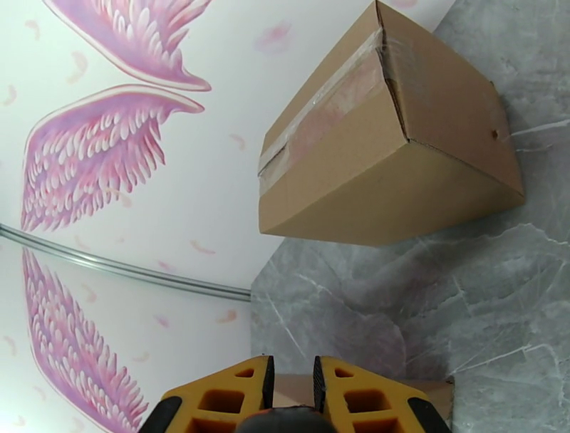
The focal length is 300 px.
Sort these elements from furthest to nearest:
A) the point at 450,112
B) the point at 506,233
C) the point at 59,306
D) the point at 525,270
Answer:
the point at 59,306, the point at 506,233, the point at 525,270, the point at 450,112

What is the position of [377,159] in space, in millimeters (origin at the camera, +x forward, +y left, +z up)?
(160, -47, 32)

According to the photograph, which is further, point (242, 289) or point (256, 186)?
point (242, 289)

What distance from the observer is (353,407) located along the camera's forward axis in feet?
0.228

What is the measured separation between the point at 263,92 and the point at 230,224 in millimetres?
336

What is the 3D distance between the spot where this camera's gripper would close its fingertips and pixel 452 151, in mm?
140

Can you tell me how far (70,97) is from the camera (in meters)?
0.393

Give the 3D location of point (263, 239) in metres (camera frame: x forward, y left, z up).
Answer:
(0.726, 0.070, -0.055)

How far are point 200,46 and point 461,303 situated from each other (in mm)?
461

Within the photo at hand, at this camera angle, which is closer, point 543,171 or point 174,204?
point 543,171

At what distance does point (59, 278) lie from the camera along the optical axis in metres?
0.689

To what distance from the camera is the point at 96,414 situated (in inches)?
20.25

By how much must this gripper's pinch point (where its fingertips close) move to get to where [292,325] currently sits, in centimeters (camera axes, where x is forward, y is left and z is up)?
(48.3, 0.2, -16.6)

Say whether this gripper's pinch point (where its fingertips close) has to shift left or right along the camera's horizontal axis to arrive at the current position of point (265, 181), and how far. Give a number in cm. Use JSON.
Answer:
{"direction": "left", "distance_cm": 3.2}

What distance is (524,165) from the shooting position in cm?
20.5

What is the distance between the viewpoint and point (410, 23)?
17.9cm

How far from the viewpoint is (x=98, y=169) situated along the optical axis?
53.2 centimetres

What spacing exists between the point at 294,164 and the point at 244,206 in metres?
0.391

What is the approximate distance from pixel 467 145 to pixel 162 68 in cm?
42.7

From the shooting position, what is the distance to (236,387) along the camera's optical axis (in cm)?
6.8

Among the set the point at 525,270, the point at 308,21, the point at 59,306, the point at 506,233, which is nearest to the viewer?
the point at 525,270

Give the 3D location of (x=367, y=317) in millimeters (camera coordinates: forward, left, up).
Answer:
(374, -99, -134)

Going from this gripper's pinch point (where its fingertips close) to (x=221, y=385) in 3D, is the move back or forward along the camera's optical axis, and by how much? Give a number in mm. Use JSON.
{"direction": "back", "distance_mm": 22}

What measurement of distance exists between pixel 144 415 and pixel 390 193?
0.808 meters

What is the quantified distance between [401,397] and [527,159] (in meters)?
0.252

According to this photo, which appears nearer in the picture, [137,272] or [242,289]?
[137,272]

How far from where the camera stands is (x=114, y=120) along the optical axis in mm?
450
